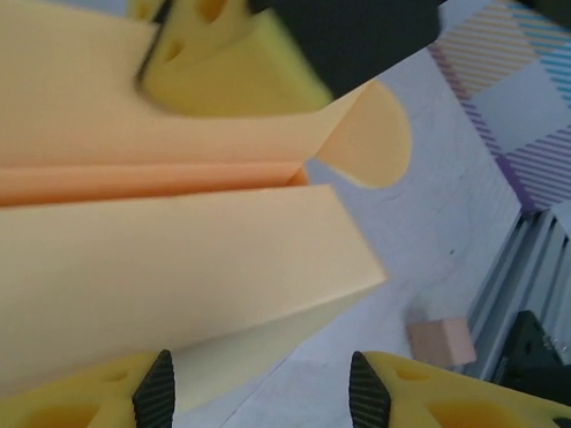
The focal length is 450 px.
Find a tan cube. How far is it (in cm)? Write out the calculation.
Position in the image: (440, 342)
Endpoints: (412, 348), (471, 338)
Span in the image = sqrt((471 - 412)^2 + (348 - 338)^2) = 60 px
Actual span: about 4.1 cm
Distance = focal length * actual span / span in the image = 450 * 4.1 / 60 = 30.7 cm
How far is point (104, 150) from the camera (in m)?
0.108
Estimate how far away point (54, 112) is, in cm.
9.3
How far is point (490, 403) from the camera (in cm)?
6.7
